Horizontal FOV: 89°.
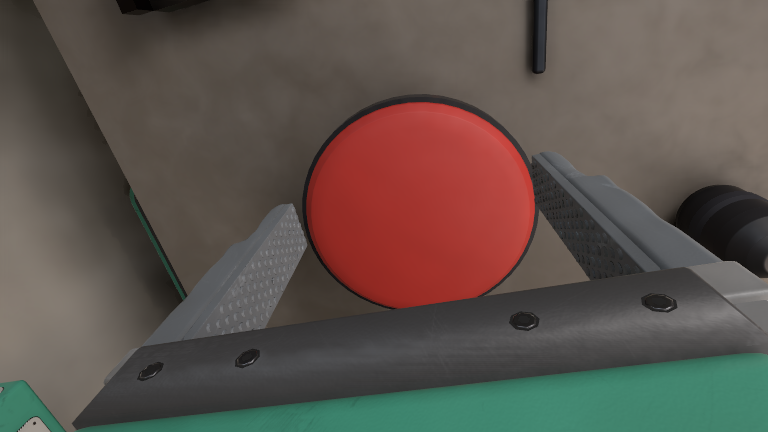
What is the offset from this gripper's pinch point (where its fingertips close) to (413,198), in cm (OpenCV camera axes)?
(1.2, -0.9, 14.3)

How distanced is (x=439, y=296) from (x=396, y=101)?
0.180 metres

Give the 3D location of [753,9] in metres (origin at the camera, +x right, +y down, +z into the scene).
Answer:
(0.324, -0.181, 0.345)

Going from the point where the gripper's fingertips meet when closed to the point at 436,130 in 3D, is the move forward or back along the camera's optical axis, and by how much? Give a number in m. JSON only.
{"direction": "forward", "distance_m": 0.118}

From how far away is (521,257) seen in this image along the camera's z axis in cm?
35.7

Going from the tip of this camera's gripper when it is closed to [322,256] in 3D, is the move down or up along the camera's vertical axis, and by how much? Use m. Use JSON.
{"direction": "down", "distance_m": 0.044}

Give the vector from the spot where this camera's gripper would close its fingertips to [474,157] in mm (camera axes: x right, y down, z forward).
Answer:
(59, -40, 125)

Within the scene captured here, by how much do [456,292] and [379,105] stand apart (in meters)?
0.181

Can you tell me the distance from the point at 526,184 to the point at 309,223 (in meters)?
0.189

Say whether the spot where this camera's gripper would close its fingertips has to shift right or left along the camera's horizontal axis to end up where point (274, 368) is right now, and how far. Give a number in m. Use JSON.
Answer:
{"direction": "left", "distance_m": 0.032}

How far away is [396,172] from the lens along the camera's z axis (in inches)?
12.60

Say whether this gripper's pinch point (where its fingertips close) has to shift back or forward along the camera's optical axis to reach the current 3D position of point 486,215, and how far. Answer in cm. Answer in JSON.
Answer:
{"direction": "forward", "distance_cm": 14.5}

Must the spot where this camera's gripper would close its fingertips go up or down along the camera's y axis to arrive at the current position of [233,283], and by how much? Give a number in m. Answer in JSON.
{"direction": "down", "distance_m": 0.028}

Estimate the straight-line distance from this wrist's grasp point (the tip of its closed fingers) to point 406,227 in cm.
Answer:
15.6

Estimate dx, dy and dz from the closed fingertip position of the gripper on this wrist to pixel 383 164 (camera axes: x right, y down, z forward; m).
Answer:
(-0.013, -0.036, 0.133)

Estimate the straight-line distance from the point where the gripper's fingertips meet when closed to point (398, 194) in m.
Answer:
0.143

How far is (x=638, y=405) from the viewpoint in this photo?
0.155ft

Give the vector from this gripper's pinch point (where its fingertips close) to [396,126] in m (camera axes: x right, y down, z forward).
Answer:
(-0.003, -0.064, 0.120)

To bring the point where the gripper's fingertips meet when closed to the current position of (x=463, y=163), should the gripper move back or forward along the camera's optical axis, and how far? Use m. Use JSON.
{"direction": "forward", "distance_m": 0.128}

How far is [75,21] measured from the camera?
390mm
